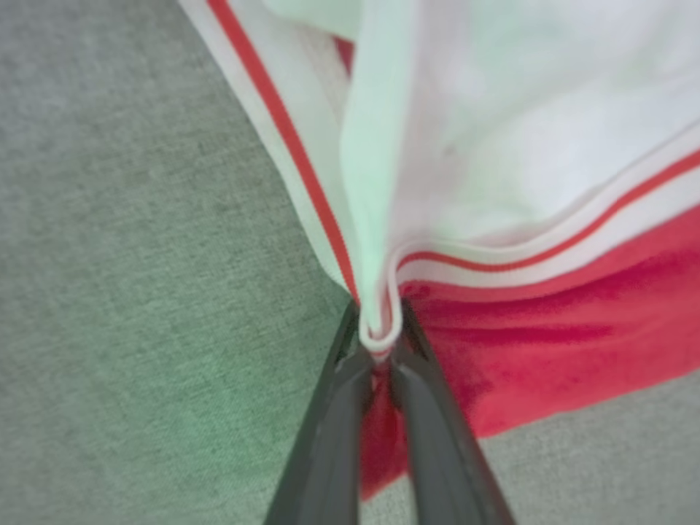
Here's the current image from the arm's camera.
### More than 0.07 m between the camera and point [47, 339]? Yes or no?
yes

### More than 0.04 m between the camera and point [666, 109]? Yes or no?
yes

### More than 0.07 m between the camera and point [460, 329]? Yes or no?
yes

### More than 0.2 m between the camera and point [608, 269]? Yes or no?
no

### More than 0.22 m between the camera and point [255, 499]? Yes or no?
no

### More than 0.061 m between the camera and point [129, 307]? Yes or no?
yes

